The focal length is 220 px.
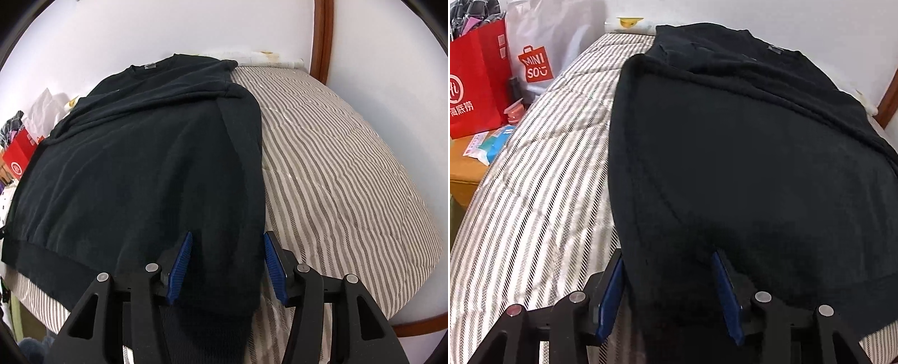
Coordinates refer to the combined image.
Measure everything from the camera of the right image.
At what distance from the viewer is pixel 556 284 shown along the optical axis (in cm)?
9.9

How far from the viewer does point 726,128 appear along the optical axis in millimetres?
204

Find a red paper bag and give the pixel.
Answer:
(469,93)

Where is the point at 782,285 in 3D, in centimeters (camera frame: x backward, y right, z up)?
(-11.8, 7.0, -6.5)

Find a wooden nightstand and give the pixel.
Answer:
(458, 172)

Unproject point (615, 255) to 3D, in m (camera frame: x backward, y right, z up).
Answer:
(-0.106, -0.030, -0.038)

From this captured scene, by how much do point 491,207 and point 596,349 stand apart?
0.121 metres

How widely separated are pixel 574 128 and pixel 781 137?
20.9 cm

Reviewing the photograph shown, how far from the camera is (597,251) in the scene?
11.7 cm

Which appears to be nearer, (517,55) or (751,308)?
(751,308)

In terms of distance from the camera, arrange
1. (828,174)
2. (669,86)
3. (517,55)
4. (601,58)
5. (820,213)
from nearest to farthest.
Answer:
(820,213)
(828,174)
(669,86)
(601,58)
(517,55)

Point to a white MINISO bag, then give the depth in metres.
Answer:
(545,31), 0.327 metres

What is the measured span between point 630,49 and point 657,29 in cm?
10.7

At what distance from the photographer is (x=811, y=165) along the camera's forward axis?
0.637 feet

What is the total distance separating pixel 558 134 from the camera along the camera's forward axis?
6.90 inches

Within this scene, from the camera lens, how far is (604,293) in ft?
0.251

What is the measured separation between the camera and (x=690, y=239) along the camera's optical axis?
0.418ft

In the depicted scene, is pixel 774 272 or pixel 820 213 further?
pixel 820 213

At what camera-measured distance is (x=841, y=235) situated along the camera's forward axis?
14.5 cm

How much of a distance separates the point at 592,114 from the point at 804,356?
23.8 centimetres
